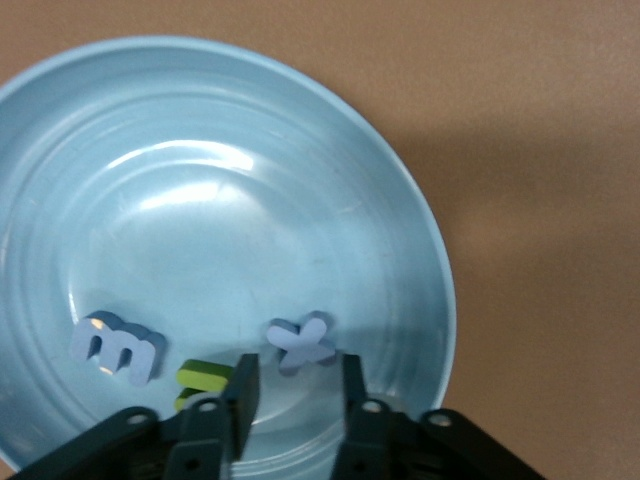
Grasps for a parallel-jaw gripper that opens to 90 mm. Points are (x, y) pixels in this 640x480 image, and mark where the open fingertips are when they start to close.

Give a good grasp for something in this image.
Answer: [[96, 380], [134, 305]]

